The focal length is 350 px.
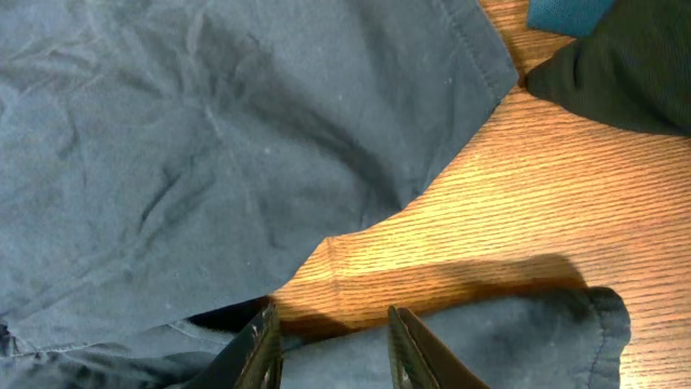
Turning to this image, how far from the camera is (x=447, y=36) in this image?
0.528 feet

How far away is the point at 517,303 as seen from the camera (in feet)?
0.521

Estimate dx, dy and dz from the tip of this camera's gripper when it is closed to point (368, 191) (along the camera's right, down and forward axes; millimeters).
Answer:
(13, -36, 70)

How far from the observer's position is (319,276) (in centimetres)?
17.3

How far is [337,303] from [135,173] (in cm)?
12.1

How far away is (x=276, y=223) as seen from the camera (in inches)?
6.67

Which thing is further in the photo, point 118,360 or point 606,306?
point 118,360

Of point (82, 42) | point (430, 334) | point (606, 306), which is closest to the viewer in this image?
point (430, 334)

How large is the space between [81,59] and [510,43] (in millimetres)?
213

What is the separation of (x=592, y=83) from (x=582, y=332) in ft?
0.342

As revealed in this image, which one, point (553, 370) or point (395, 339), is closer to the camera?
point (395, 339)

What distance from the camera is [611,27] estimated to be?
132mm

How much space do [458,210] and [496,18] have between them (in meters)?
0.093

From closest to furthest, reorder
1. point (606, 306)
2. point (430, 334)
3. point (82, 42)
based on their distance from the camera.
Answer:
point (430, 334)
point (606, 306)
point (82, 42)

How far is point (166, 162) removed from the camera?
0.575 feet

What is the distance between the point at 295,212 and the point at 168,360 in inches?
3.97

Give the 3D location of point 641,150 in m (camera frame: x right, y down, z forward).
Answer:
(0.142, -0.020, 0.164)

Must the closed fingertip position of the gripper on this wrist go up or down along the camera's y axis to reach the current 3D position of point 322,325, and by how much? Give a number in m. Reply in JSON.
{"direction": "down", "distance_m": 0.031}

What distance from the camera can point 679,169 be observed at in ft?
0.535

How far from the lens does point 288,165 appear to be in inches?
6.59

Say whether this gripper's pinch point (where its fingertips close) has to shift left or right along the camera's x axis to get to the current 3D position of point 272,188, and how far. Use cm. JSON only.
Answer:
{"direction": "left", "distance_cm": 3.3}

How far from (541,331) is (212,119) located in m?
0.181

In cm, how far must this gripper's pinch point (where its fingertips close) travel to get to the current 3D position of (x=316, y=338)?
8.9

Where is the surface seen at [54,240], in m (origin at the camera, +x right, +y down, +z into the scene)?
(-0.149, 0.024, 0.180)

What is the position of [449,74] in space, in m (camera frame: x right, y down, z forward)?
(0.050, -0.055, 0.161)

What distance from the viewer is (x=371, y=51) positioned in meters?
0.164

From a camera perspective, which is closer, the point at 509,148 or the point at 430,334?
the point at 430,334
